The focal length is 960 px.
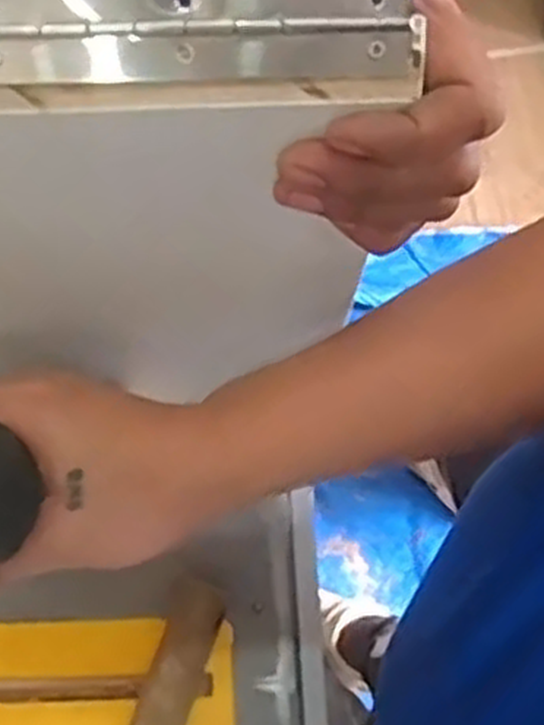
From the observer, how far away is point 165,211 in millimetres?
359

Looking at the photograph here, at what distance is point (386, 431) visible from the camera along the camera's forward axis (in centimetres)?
38.9

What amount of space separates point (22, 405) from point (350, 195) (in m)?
0.148

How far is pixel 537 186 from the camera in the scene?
1.492 meters

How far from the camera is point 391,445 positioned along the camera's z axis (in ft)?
1.274

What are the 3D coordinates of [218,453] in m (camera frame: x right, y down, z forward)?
(-0.022, 0.036, 0.391)

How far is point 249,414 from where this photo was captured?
1.316ft

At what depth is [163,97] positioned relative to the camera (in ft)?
0.968

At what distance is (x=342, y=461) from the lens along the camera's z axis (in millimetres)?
391

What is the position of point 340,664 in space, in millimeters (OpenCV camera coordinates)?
(86, 395, 1316)

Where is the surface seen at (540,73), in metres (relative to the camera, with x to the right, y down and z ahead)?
(0.451, -0.491, 1.626)

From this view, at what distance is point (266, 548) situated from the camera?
0.561 m

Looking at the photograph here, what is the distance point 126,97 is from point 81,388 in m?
0.133

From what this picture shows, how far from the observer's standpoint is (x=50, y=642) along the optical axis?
1.785 feet
